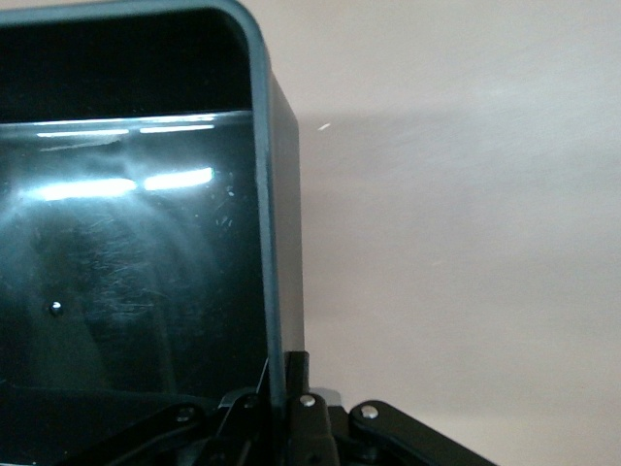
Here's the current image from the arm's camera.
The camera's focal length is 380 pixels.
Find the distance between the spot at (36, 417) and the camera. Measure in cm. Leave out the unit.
25.3
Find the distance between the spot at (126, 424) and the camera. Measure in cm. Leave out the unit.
24.9
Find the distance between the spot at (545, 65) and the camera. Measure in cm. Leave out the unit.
28.6
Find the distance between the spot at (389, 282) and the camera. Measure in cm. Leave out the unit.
32.7
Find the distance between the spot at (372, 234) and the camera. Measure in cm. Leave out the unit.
32.1
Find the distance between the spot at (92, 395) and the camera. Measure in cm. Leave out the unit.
27.3
